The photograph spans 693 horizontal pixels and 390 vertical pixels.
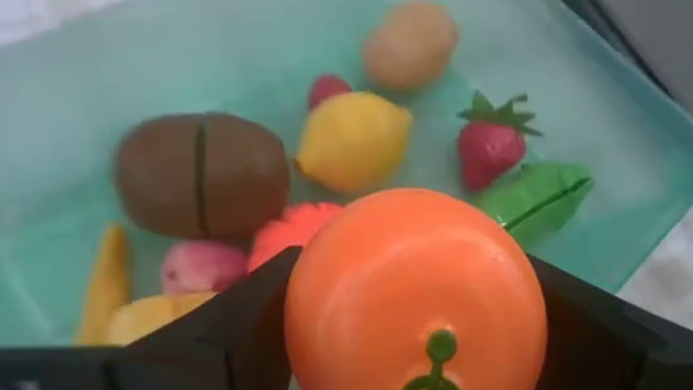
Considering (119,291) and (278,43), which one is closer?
(119,291)

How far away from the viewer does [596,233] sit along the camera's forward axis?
0.685 ft

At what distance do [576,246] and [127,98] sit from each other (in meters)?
0.241

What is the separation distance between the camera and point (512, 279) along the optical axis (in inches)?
2.72

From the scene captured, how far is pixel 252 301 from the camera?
74mm

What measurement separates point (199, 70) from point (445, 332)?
0.201 meters

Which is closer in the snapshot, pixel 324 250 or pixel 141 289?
pixel 324 250

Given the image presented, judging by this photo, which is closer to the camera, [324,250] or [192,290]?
[324,250]

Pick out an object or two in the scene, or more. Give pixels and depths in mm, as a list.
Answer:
- tupperware (47,56): 209 mm
- orange (326,322): 69 mm

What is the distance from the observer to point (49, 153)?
0.628 ft

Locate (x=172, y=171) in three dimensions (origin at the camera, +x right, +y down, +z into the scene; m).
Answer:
(-0.061, -0.008, 0.147)

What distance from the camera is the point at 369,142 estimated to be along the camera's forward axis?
17.3cm

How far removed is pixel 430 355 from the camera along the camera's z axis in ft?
0.216

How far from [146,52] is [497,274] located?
0.219 meters

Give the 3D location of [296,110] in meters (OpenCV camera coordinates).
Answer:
(-0.026, -0.044, 0.217)

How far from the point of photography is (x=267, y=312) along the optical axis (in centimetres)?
7.4

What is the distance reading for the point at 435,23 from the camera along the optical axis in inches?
7.88

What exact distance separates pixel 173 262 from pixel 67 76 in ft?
0.390
